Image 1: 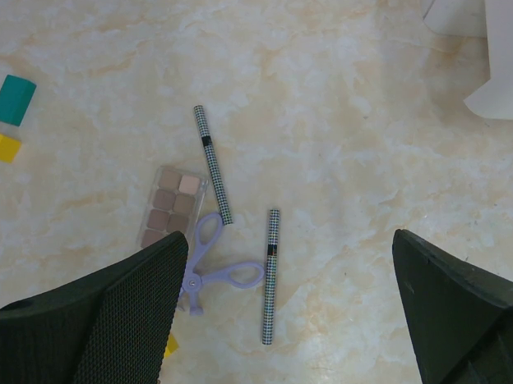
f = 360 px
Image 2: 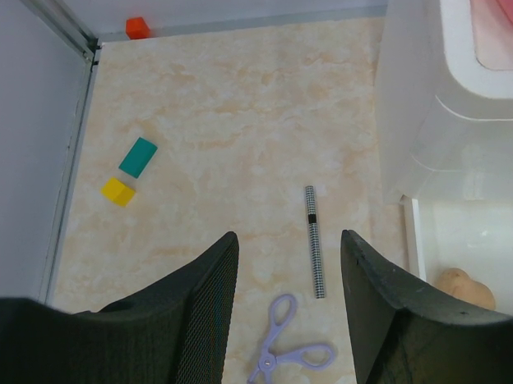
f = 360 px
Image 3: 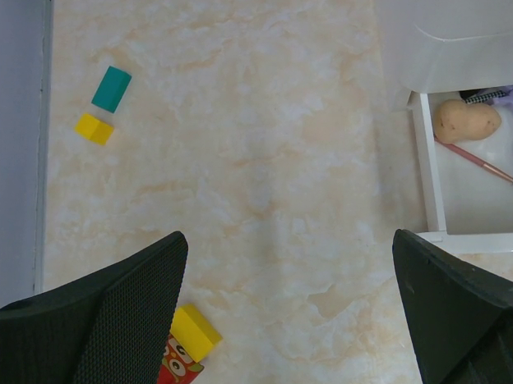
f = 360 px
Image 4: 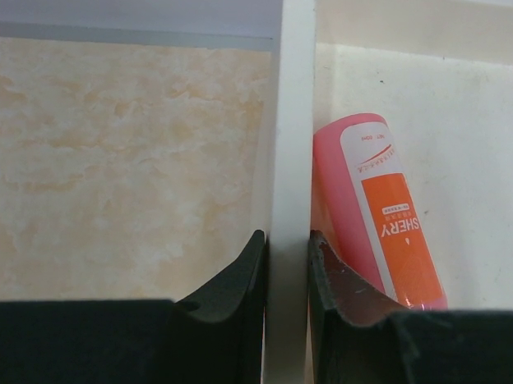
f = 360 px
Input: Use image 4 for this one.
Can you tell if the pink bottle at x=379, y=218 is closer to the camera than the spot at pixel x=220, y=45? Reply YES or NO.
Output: YES
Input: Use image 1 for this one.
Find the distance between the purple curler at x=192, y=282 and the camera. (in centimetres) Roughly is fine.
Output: 34 cm
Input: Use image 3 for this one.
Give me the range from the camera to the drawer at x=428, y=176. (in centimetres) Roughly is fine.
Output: 27 cm
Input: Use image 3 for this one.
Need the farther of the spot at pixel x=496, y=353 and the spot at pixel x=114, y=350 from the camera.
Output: the spot at pixel x=114, y=350
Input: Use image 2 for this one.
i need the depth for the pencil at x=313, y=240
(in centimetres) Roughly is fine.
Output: 40 cm
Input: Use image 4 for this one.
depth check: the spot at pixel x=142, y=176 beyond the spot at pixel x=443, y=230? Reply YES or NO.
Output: YES
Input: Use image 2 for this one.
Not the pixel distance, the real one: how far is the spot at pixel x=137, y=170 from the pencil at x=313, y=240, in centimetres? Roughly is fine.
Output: 25 cm
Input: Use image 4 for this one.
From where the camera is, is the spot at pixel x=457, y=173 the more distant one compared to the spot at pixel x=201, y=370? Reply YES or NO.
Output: YES
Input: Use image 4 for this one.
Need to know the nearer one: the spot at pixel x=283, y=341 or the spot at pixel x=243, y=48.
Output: the spot at pixel x=283, y=341
